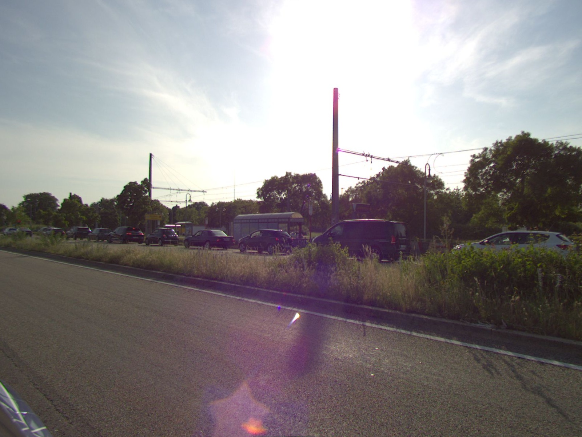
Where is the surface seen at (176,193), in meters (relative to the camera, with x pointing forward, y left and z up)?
(53.17, 16.65, 3.46)

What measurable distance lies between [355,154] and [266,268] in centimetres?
1987

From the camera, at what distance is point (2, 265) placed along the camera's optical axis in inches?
571

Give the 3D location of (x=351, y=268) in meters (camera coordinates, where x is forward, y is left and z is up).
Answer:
(7.61, -1.27, -1.02)

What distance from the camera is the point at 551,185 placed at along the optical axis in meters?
25.1

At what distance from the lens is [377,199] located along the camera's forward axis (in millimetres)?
36735

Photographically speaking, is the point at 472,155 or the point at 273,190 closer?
the point at 472,155

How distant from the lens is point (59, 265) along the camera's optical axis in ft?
45.7

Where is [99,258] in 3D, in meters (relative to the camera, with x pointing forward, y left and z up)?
(13.31, 6.96, -1.41)

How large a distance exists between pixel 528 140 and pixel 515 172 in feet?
7.73

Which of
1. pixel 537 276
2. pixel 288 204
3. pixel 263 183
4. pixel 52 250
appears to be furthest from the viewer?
pixel 263 183

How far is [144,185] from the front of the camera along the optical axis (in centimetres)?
4413

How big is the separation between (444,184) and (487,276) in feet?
110

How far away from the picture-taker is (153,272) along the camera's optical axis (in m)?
10.3

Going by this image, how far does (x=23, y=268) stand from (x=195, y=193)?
4237cm

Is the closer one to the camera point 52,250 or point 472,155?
point 52,250

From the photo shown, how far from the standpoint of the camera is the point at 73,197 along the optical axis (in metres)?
79.1

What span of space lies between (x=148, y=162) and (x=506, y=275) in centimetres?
5154

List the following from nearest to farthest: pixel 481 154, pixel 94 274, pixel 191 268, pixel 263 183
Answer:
pixel 191 268, pixel 94 274, pixel 481 154, pixel 263 183

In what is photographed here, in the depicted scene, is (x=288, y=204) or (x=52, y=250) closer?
(x=52, y=250)

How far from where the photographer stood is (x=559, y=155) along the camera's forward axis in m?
26.1

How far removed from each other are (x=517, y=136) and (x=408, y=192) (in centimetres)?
1104

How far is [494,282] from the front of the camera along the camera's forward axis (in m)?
5.31
